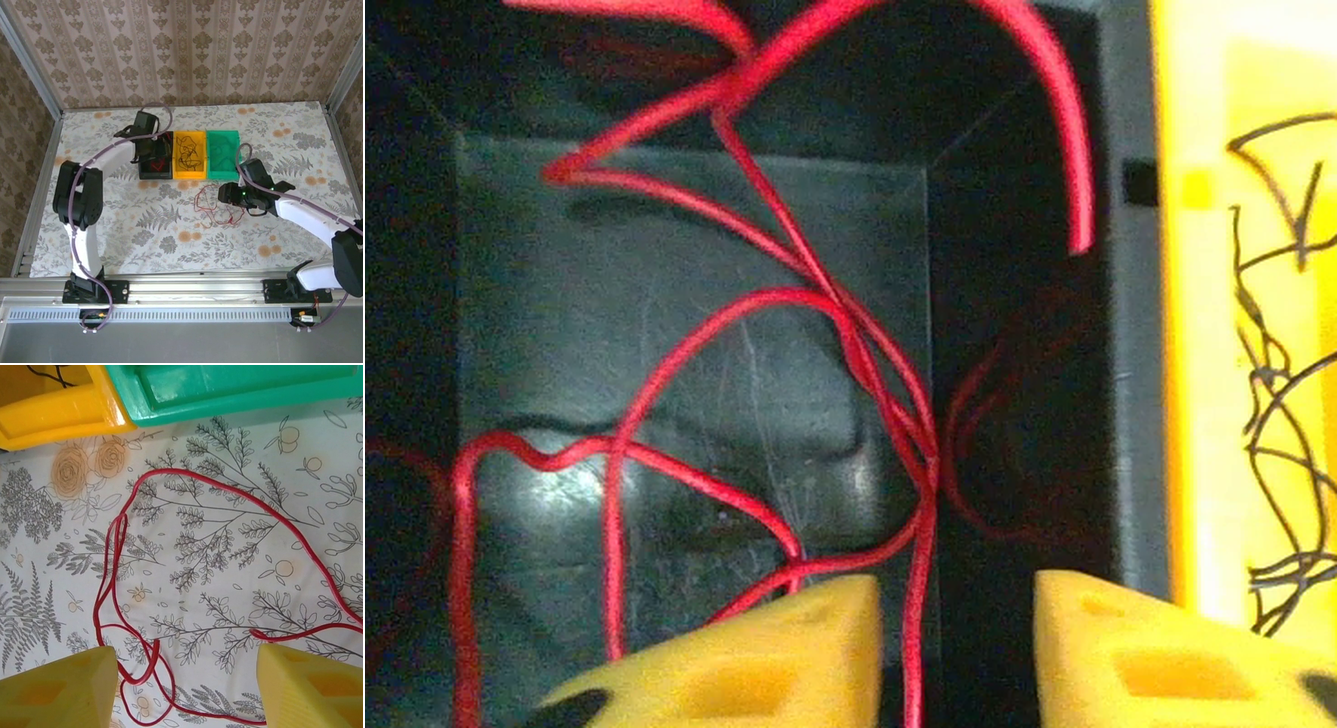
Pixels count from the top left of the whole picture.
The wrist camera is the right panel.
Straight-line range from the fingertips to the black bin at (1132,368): 4 centimetres.
